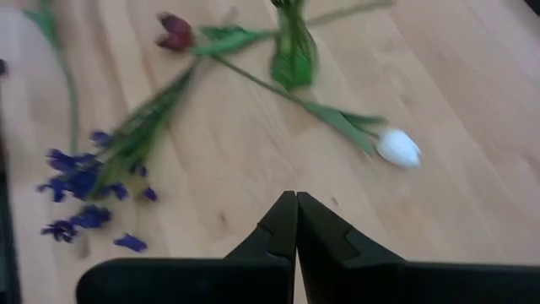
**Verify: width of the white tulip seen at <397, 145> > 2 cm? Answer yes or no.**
yes

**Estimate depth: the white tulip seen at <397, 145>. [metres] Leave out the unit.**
0.292

